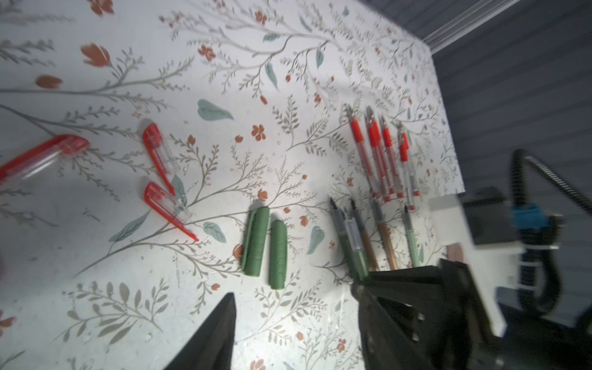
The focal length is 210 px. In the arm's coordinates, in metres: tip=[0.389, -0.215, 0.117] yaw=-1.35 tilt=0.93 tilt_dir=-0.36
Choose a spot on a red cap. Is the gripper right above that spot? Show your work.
Red cap: at (358, 136)
Spot straight below the gripper: (225, 277)
Error right in the image ≈ 0.177 m
Error up in the image ≈ 0.168 m
Image right, in the arm's axes = (cos(yaw), sin(yaw)) = (cos(-1.35), sin(-1.35)) = (0.219, -0.976)
Image up, in the arm's axes = (-sin(yaw), cos(yaw)) = (0.976, 0.219)
Move = error right · image right + error up · image up = 0.177 · (0.219, -0.976) + 0.168 · (0.976, 0.219) = (0.203, -0.136) m
Goal = tip + move = (0.389, -0.215) + (0.203, -0.136) = (0.592, -0.351) m
Length of the move = √(0.203² + (-0.136)²) = 0.244 m
Lined up (within 0.02 m)? 0.244 ≥ 0.02, so no
